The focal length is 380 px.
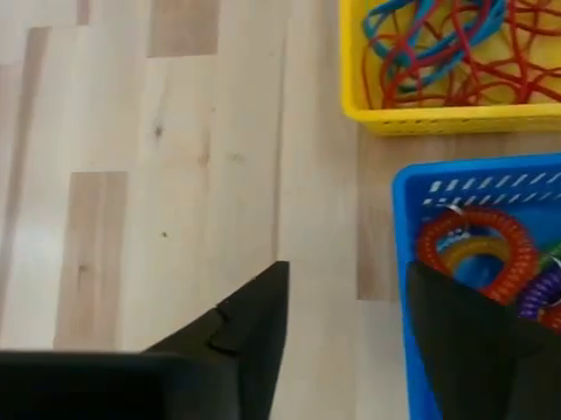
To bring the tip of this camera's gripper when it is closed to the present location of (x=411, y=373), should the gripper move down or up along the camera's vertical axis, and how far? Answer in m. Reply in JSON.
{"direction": "down", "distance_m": 0.042}

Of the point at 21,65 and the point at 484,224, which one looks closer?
the point at 484,224

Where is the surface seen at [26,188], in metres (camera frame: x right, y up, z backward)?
(-0.160, 0.014, -0.255)

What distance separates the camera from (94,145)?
249mm

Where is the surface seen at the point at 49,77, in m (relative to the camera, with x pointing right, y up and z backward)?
(-0.151, 0.087, -0.264)

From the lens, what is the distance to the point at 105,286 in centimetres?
23.3

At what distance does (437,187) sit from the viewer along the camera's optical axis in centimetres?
16.1

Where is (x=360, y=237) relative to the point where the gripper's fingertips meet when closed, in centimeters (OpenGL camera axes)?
(2.4, 0.4, -9.7)

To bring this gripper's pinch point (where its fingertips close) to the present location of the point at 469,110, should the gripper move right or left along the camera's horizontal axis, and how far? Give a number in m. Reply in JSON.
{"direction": "right", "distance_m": 0.055}

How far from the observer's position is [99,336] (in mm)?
229

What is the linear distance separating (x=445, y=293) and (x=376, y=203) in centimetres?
12.9

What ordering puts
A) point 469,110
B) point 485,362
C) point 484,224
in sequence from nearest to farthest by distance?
point 485,362 < point 469,110 < point 484,224

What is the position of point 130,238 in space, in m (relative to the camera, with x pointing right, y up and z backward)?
(-0.089, -0.017, -0.234)

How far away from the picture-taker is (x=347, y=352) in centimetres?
19.7

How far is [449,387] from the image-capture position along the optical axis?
76mm

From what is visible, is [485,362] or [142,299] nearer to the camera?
[485,362]

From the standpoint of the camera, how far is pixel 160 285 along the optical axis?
0.739 ft

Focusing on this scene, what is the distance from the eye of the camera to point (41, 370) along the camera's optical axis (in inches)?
1.46

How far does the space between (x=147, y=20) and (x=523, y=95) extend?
23.1 cm

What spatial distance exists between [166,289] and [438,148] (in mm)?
173

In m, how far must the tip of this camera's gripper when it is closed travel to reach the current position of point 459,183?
0.081

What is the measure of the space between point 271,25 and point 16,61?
0.176 m

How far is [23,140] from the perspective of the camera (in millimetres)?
261

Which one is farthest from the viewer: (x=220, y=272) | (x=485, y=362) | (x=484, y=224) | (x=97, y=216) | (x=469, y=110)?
(x=97, y=216)

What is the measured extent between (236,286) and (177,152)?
8.9 cm

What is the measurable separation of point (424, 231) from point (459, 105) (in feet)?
0.230

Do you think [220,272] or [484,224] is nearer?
[484,224]
